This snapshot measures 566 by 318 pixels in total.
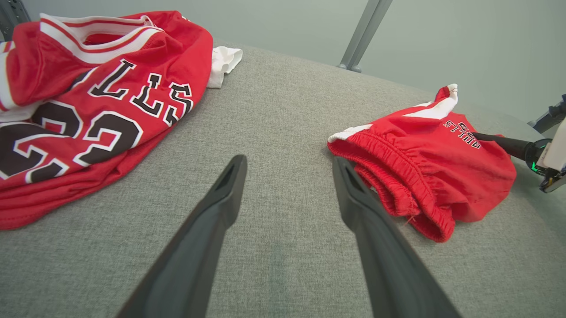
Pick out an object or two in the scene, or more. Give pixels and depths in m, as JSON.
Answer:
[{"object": "jersey", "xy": [97, 110], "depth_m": 0.159}]

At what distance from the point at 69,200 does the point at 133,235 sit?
0.05 meters

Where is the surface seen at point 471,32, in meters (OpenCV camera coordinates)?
(0.571, -0.365, 0.622)

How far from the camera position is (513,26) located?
23.74 inches

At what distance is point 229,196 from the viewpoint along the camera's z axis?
0.08 meters

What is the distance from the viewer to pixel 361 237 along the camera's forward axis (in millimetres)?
75

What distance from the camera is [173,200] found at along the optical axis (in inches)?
6.26

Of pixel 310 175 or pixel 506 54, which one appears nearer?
pixel 310 175

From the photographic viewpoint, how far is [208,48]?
23.8 centimetres

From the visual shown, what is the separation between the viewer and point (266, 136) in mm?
218

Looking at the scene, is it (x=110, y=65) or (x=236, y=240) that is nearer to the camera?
(x=236, y=240)

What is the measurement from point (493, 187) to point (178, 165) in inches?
12.36

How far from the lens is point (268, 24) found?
59.7 centimetres

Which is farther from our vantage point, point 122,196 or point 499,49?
point 499,49

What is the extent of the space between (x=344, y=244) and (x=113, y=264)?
160 mm

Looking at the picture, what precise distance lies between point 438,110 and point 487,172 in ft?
0.40

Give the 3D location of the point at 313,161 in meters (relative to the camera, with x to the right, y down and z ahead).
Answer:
(0.030, 0.010, 0.212)

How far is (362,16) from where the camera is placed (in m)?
0.59
